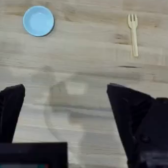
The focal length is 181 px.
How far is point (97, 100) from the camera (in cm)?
47.2
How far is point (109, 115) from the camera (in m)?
0.472
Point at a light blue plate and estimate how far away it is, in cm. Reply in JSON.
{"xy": [37, 20], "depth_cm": 47.0}
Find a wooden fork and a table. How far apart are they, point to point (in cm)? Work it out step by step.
Wooden fork: at (134, 33), depth ≈ 47.7 cm
Table: at (77, 54), depth ≈ 47.5 cm
Gap in the image plane ≈ 16.0 cm
Depth gap = 47.7 − 47.5 = 0.2 cm
Straight-line distance = √(gap in the image plane² + depth gap²) = √(16.0² + 0.2²) = 16.0 cm
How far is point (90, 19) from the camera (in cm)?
48.0
